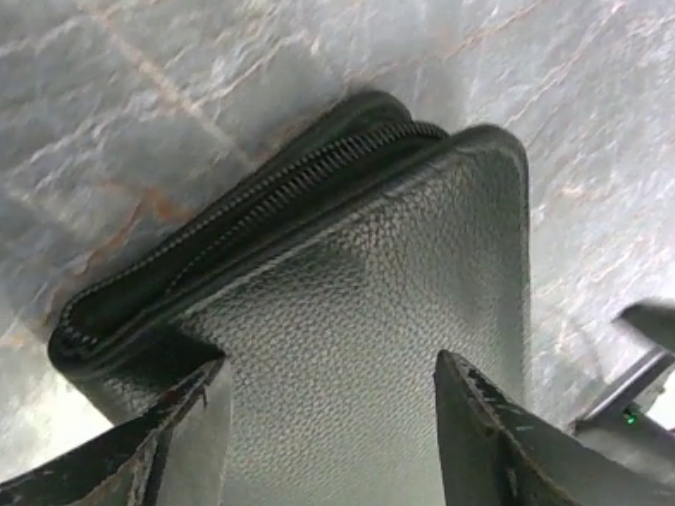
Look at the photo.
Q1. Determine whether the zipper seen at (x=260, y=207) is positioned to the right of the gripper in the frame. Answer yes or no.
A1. no

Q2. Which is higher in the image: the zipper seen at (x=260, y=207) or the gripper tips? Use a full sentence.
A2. The zipper seen at (x=260, y=207) is higher in the image.

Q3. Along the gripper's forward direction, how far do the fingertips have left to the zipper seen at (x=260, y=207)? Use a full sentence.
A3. The forward distance from the fingertips along the tool axis to the zipper seen at (x=260, y=207) is 2.2 cm.

